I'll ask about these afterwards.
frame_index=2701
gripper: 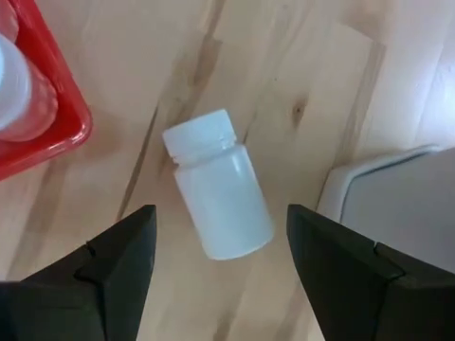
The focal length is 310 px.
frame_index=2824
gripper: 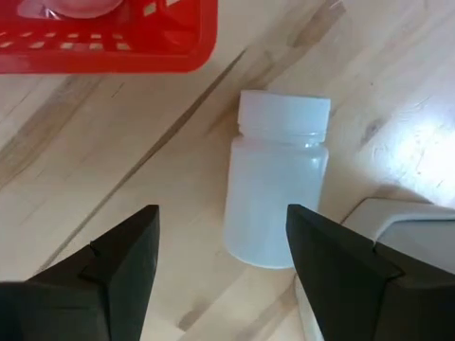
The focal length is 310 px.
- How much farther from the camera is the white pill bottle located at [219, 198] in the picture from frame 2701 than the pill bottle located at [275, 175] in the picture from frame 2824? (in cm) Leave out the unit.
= 2.9
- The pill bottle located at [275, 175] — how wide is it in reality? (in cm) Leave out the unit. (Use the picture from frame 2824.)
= 3.8
